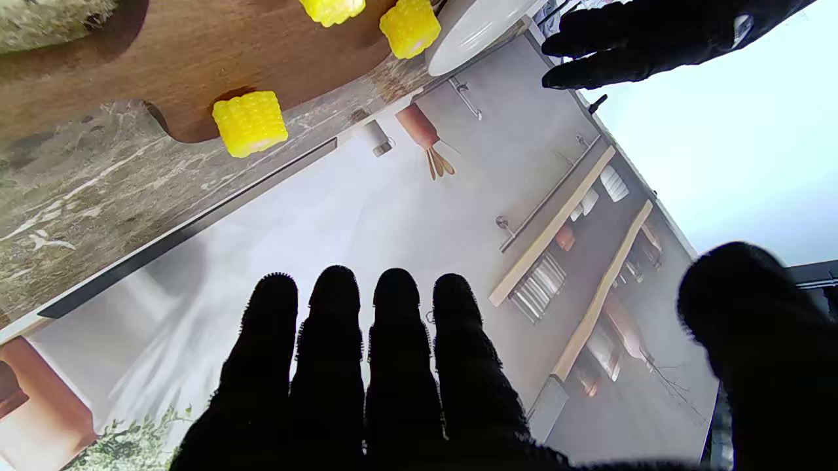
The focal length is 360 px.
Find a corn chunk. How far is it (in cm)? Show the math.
Pixel: (245, 115)
Opposite edges: (220, 132), (281, 114)
Apparent span = √((281 − 220)² + (132 − 114)²) = 64 px
True span ≈ 4.4 cm
Depth = focal length × true span / apparent span = 360 × 4.4 / 64 = 24.8 cm
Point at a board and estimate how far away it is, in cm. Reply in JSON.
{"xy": [181, 53], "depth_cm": 18.5}
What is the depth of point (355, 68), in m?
0.361
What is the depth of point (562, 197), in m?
0.889
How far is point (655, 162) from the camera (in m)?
1.113
